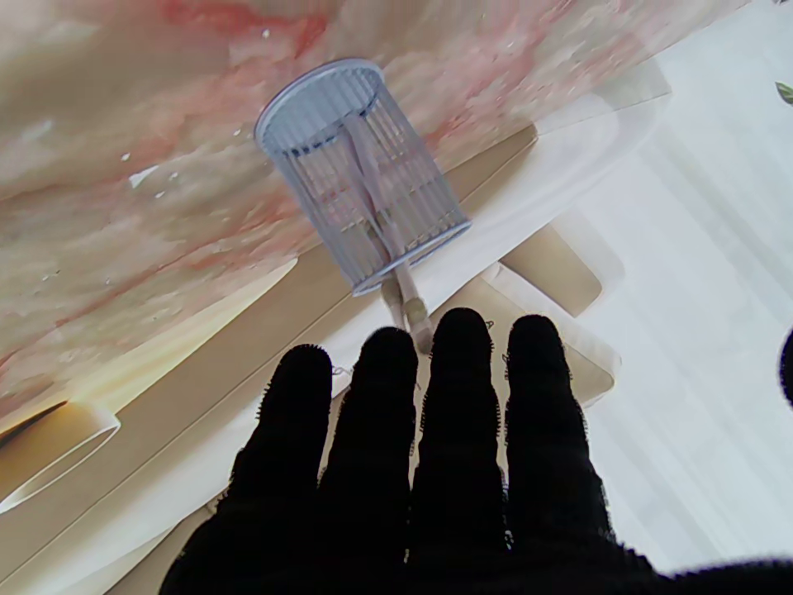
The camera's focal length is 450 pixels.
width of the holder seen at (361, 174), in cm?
around 10.7 cm
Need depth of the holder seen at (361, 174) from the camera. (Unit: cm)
around 25.7 cm
